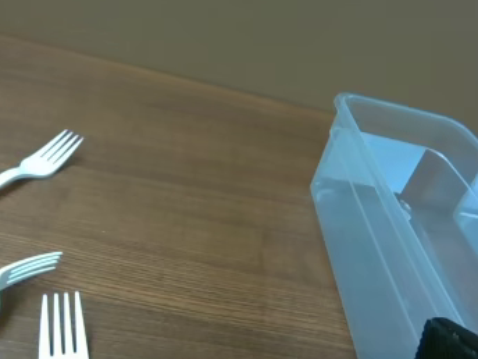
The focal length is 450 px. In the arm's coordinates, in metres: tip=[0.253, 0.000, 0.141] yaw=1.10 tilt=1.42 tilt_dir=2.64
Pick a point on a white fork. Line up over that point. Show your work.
White fork: pixel (64, 355)
Spot straight below the gripper: below the picture
Gap right in the picture ≈ -0.043 m
Gap up in the picture ≈ 0.089 m
Picture right, in the arm's axes = (cos(yaw), sin(yaw)) = (cos(1.10), sin(1.10)) = (0.454, 0.891)
Picture up, in the arm's axes = (-sin(yaw), cos(yaw)) = (-0.891, 0.454)
Move = gap right * picture right + gap up * picture up = -0.043 * (0.454, 0.891) + 0.089 * (-0.891, 0.454) = (-0.099, 0.002) m
New position = tip + move = (0.253, 0.000) + (-0.099, 0.002) = (0.154, 0.002) m
Length of the move = sqrt((-0.099)^2 + 0.002^2) = 0.099 m
Lined up to begin with (within 0.02 m)? 0.099 >= 0.02, so no
